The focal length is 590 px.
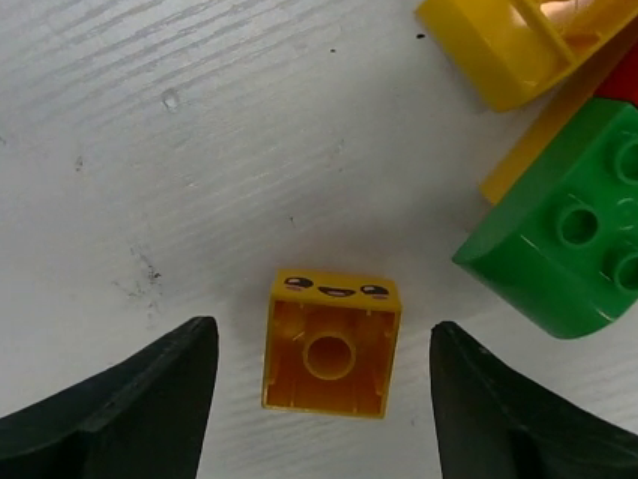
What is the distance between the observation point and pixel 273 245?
157 millimetres

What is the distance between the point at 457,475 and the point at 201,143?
3.85 inches

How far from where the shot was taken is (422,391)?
168mm

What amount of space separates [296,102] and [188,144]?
29 millimetres

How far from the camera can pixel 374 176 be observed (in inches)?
5.95

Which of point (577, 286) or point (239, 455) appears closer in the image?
point (577, 286)

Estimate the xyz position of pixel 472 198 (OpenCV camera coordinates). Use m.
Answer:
(0.040, -0.010, 0.152)

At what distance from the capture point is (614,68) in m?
0.12

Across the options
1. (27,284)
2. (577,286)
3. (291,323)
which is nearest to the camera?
(577,286)

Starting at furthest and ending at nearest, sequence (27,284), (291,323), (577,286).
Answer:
(27,284)
(291,323)
(577,286)

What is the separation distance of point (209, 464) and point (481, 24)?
0.14m

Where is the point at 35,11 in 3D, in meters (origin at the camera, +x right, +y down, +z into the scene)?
(-0.067, -0.054, 0.142)

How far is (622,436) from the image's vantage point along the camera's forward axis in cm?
7.6

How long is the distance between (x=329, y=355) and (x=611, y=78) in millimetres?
88

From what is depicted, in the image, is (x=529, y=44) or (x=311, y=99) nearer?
(x=529, y=44)

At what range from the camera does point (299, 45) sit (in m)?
0.14

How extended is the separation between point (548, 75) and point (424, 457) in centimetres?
11.4

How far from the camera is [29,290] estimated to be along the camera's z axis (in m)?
0.16

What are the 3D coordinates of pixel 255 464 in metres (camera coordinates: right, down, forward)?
(-0.019, 0.069, 0.176)

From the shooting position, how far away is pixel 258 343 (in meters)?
0.17

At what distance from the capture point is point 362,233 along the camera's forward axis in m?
0.15

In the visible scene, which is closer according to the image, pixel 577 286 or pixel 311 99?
pixel 577 286

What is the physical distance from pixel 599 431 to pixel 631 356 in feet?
0.33
